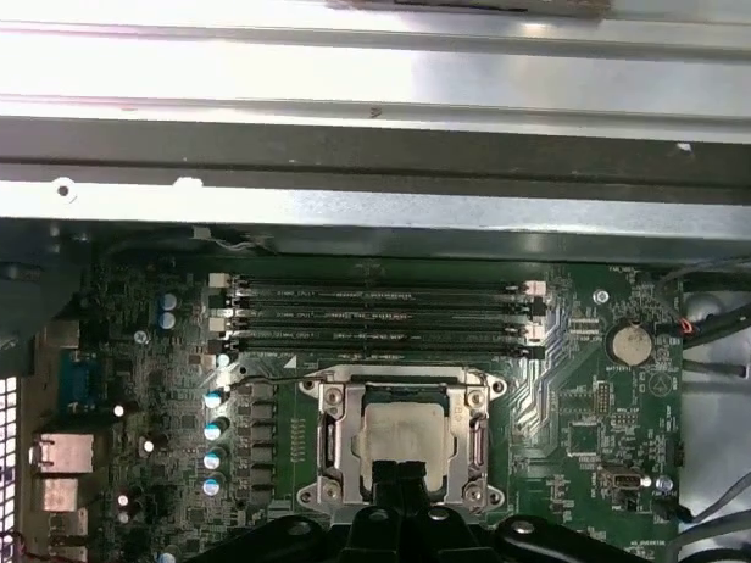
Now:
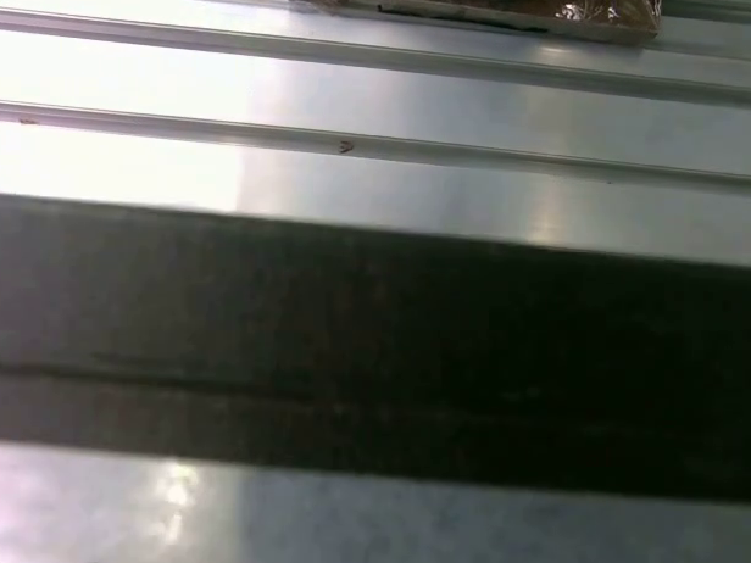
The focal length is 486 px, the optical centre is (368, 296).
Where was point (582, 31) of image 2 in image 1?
[553, 8]
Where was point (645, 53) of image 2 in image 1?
[604, 22]
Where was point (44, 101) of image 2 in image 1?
[147, 91]
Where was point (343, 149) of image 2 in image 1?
[373, 114]
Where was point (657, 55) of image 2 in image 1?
[614, 23]
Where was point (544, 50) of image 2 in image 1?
[526, 25]
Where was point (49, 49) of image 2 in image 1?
[146, 50]
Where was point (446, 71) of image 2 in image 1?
[451, 47]
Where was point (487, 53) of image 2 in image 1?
[481, 30]
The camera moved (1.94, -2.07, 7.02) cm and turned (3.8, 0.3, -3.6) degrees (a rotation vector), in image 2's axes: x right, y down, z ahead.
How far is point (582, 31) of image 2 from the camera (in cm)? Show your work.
Same point in image 1: (553, 8)
Lens distortion: small
Corrected for the turn = (553, 8) rotated by (-3.8, -0.3, 3.6) degrees = (560, 62)
Parallax in y = 62 - 31 = 31 px
Pixels from centre = 62 - 296 = -234 px
Depth = (focal length * move down - pixels from centre * move ahead) / parallax = (486 * (-2.07) - (-234) * 7.02) / 31 = (-1006.02 - (-1642.68)) / 31 = 636.66 / 31 = 20.5 cm
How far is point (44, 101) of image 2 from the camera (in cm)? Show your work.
Same point in image 1: (147, 91)
Lens distortion: small
Corrected for the turn = (147, 91) rotated by (-3.8, -0.3, 3.6) degrees = (162, 114)
Parallax in x = 162 - 44 = 118 px
Pixels from centre = 162 - 368 = -206 px
Depth = (focal length * move right - pixels from centre * move ahead) / parallax = (486 * 1.94 - (-206) * 7.02) / 118 = (942.84 - (-1446.12)) / 118 = 2388.96 / 118 = 20.2 cm
